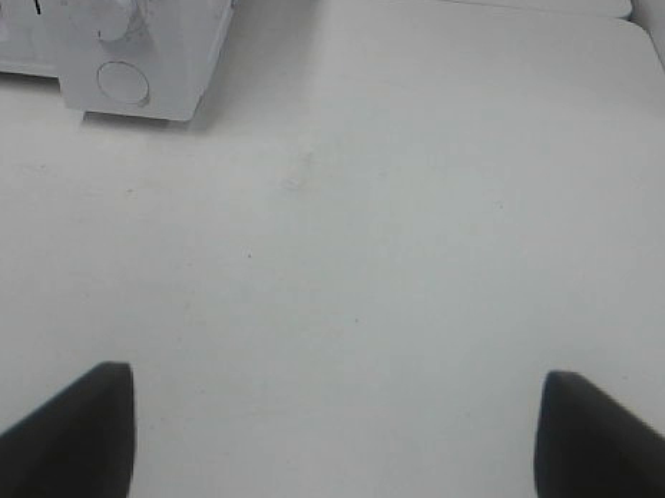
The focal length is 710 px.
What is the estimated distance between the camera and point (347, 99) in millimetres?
572

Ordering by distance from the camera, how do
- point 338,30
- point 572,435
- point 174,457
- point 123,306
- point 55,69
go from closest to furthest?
point 572,435 < point 174,457 < point 123,306 < point 55,69 < point 338,30

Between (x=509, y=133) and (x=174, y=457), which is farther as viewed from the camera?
(x=509, y=133)

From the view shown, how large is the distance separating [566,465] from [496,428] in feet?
0.939

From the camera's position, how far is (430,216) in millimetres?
489

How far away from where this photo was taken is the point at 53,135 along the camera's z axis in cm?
52.6

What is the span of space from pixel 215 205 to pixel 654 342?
0.951 feet

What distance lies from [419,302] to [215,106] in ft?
0.772

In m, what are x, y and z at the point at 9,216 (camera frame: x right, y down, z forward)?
(-0.209, -0.021, 0.471)

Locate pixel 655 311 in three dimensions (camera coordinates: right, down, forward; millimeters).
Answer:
(200, 39, 444)

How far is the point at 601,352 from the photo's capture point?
1.380 ft

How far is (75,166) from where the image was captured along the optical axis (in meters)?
0.506

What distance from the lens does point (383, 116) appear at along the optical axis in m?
0.559

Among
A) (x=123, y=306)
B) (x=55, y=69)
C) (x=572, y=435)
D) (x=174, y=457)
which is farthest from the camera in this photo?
(x=55, y=69)

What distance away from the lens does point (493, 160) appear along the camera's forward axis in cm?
53.0

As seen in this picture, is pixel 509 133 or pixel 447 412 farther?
pixel 509 133

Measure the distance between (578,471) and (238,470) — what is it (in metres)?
0.282

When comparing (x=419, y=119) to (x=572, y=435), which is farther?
(x=419, y=119)

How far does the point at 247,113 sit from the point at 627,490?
0.491 m

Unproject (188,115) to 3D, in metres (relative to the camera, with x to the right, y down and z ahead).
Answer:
(-0.104, -0.097, 0.517)

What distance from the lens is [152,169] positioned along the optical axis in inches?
19.99

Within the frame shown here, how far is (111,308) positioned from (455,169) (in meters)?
0.257

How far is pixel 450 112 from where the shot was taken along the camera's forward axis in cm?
56.6
